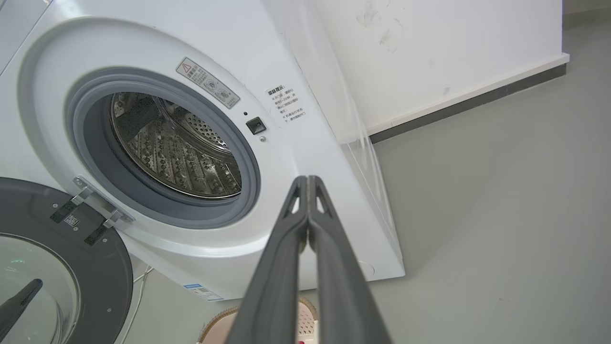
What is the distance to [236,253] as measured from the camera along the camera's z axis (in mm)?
536

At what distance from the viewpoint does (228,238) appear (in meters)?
0.530

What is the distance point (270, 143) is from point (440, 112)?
2.583 ft

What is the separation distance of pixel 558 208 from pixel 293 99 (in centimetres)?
63.5

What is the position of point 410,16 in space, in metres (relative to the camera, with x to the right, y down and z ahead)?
(0.326, -0.467, 0.706)

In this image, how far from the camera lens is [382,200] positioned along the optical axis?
0.577 m

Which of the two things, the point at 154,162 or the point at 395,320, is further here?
the point at 154,162

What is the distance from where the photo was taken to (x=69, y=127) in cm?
37.6

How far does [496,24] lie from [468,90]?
0.208 m

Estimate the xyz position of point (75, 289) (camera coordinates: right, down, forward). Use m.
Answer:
(-0.454, 0.239, 0.439)

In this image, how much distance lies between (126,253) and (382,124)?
35.75 inches

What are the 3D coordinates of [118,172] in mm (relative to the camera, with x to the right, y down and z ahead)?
(-385, 7, 477)

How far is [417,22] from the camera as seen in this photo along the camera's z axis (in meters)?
0.713

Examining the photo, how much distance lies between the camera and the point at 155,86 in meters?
0.314

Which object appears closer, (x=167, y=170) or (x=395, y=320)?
(x=395, y=320)

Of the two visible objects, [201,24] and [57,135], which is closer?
[201,24]

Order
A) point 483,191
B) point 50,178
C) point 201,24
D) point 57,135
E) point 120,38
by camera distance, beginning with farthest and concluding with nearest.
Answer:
1. point 483,191
2. point 50,178
3. point 57,135
4. point 120,38
5. point 201,24

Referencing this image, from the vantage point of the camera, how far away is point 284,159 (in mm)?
369

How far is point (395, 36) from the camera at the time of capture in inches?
29.32

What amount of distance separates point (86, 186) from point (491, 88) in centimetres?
118.5

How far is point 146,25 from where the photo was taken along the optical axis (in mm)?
252

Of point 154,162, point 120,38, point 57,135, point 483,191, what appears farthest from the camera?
point 154,162

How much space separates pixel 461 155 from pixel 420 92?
0.895ft
